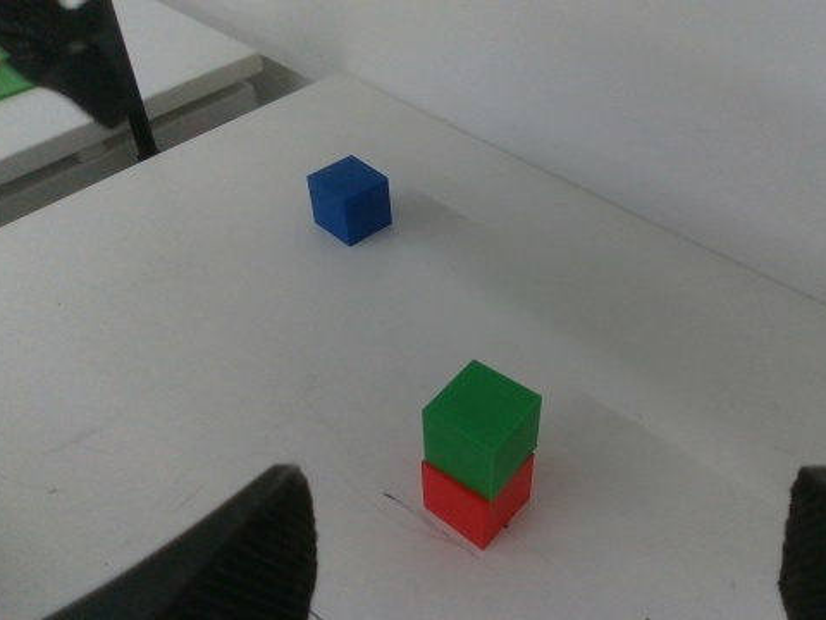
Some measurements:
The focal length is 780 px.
(1) Determine if the end effector, advanced 70 cm along its pointing direction, would still be short of the green cube seen at (480, 419). Return a boolean.
Solution: false
(2) Is the green cube seen at (480, 419) leftward or rightward of the gripper?
Solution: left
